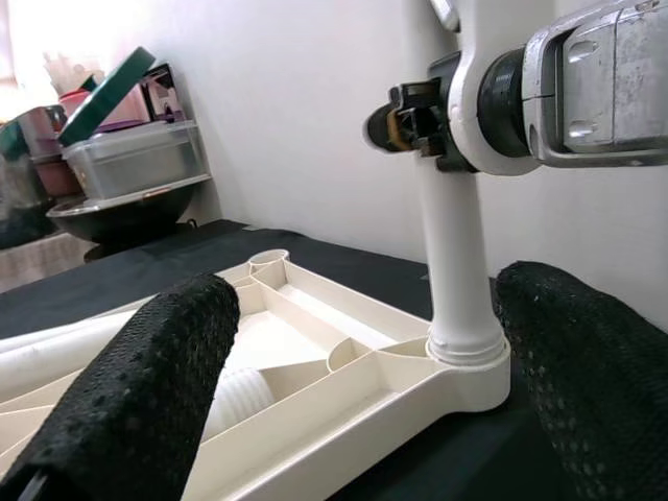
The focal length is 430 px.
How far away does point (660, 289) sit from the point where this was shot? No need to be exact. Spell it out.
Thirty-three centimetres.
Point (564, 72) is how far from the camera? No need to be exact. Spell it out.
Thirteen centimetres.
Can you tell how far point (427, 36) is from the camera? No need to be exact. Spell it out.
Twenty-two centimetres.
